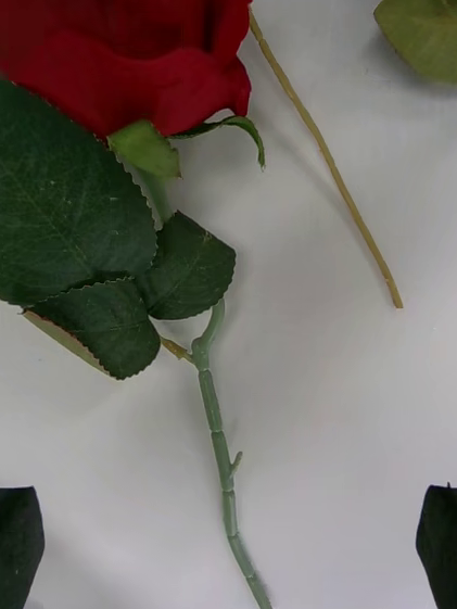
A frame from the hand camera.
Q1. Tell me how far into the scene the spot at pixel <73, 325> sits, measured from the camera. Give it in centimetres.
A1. 11.8

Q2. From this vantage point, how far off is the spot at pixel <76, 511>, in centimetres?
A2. 19.0

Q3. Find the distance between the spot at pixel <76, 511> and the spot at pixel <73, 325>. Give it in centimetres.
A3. 11.5

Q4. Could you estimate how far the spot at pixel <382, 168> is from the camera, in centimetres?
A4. 17.0

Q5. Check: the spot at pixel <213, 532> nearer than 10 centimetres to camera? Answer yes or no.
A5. no

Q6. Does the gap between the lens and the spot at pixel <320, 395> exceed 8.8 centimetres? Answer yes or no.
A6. yes

